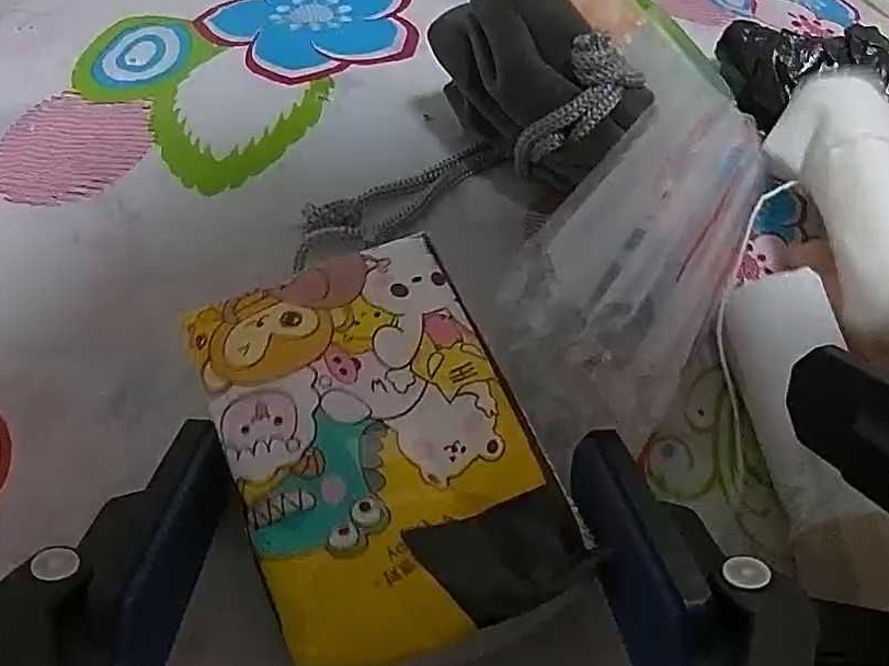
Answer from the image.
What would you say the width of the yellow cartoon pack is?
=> 0.046 metres.
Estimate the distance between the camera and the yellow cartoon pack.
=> 0.099 metres.
